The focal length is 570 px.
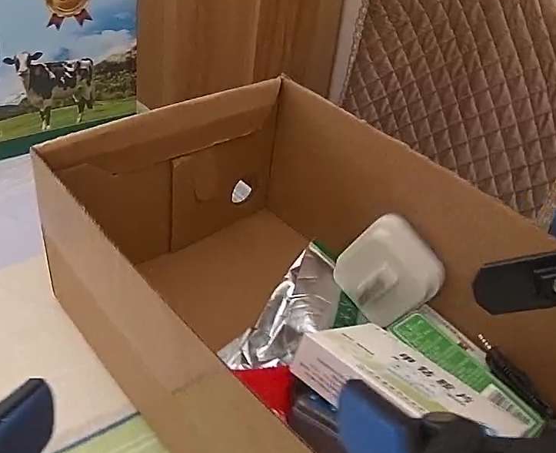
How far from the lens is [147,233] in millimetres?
432

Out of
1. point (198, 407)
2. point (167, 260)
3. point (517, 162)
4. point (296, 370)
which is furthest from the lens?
point (517, 162)

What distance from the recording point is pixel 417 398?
0.270 m

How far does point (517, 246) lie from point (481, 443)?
27.5cm

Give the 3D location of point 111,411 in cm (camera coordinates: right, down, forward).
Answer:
(-10.4, 11.8, 34.0)

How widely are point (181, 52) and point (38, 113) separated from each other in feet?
1.007

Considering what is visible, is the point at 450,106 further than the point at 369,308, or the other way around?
the point at 450,106

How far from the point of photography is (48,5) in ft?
1.564

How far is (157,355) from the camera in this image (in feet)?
0.876

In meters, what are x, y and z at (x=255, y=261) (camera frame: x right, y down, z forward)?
(-0.018, 0.028, 0.469)

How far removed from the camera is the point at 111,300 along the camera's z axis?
0.295 meters

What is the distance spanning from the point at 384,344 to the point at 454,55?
0.590 meters

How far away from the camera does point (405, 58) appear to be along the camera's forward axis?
846mm

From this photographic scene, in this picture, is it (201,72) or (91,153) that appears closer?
(91,153)

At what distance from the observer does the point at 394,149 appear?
391mm

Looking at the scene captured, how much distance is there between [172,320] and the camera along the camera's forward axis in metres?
0.237

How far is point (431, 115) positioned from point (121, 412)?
0.663 m

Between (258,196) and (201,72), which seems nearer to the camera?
(258,196)

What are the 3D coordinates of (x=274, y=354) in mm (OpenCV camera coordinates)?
(-1, 80, 358)

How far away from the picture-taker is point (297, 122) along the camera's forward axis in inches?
17.84

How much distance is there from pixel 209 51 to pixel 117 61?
0.962 ft

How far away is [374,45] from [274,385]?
70.1 centimetres

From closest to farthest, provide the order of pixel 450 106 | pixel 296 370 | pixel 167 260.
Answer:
pixel 296 370 → pixel 167 260 → pixel 450 106
